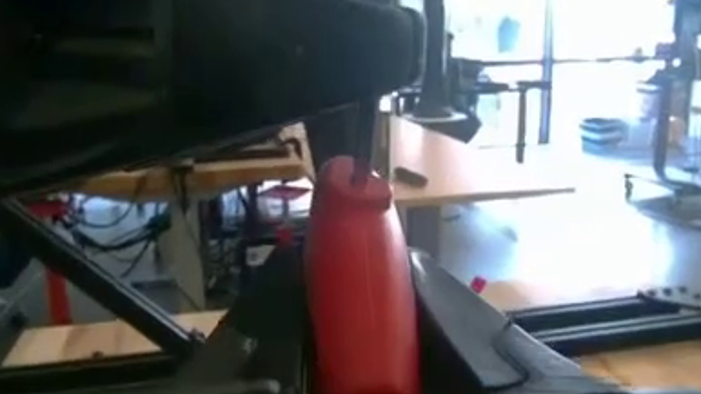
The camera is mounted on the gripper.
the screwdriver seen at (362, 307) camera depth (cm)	7.9
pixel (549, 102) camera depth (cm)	466.7
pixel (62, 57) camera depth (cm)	9.4
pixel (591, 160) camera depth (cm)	464.6
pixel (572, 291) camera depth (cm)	70.2
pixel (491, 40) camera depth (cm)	457.7
